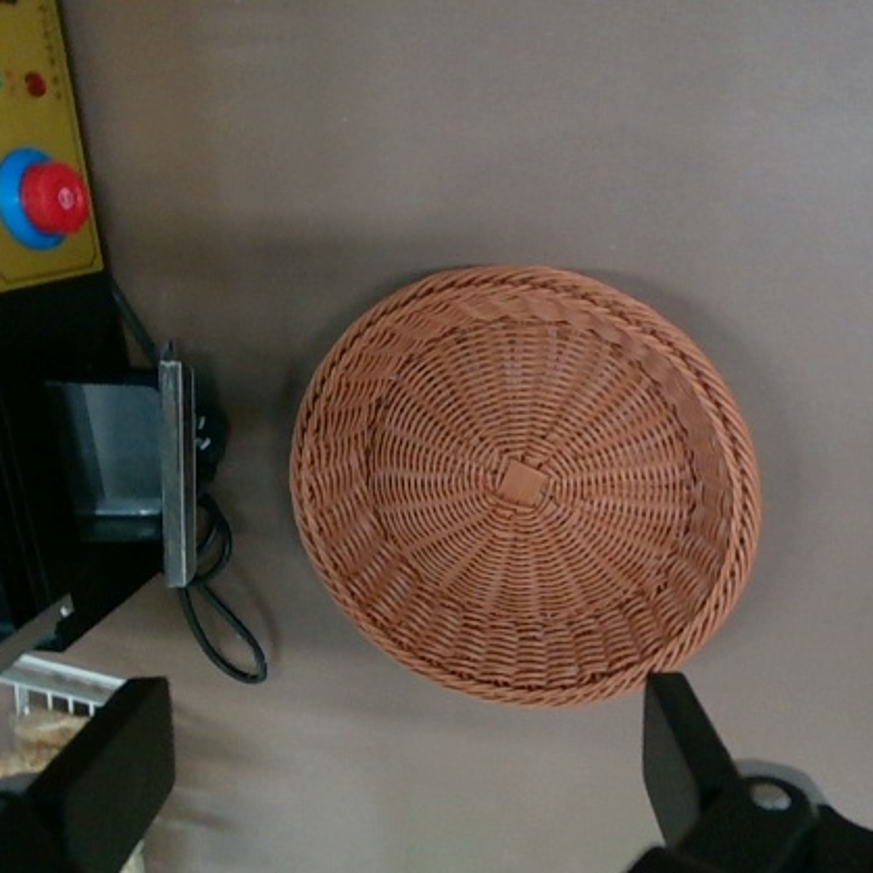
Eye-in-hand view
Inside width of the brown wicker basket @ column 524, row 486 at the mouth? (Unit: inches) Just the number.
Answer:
10.7
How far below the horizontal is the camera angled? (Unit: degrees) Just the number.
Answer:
64
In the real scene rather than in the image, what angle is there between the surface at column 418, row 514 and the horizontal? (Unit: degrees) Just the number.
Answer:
1
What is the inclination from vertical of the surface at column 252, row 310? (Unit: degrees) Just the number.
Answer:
90
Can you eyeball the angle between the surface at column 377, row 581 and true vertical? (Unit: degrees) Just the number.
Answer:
36
